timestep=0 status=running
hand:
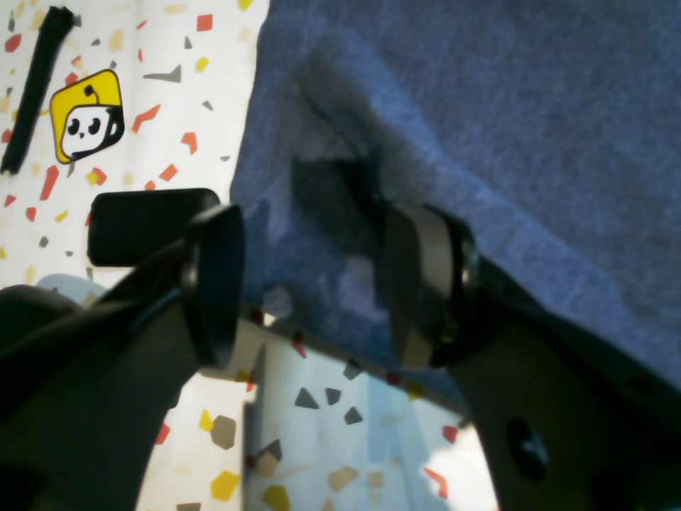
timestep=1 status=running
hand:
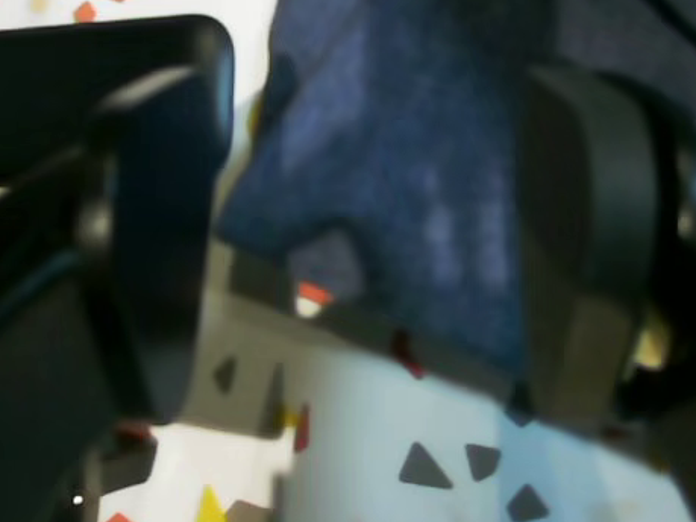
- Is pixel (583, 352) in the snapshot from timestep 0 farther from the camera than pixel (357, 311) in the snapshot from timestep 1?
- No
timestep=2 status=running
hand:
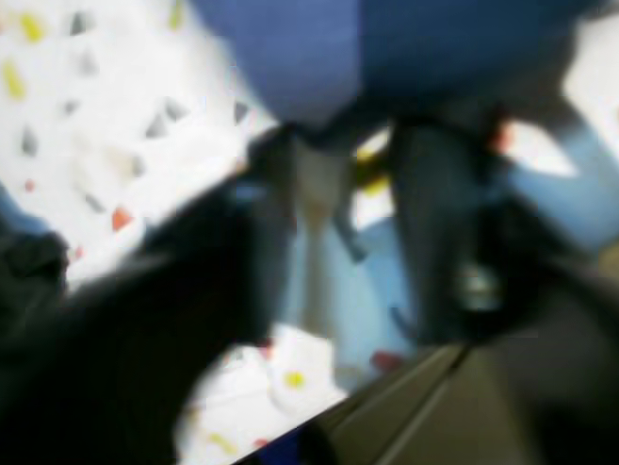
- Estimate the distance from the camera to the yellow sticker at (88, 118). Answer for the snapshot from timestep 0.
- Approx. 20.6 centimeters
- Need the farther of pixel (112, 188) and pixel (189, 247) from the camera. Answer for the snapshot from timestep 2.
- Pixel (112, 188)
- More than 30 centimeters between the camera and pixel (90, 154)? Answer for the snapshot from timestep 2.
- No
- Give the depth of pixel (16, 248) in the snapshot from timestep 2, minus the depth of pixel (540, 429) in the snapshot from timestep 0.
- 10.9 centimeters
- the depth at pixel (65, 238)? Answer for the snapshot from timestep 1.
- Approx. 8.5 centimeters
